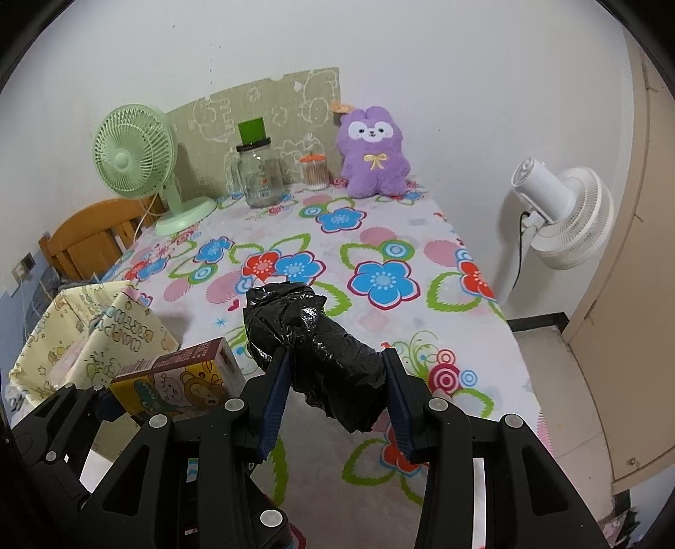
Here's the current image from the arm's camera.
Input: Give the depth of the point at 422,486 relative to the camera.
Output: 130 mm
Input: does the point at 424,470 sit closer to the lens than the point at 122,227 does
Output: Yes
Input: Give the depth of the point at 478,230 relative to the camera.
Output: 673 mm
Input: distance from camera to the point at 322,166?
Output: 508 mm
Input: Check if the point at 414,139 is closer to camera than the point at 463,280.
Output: No
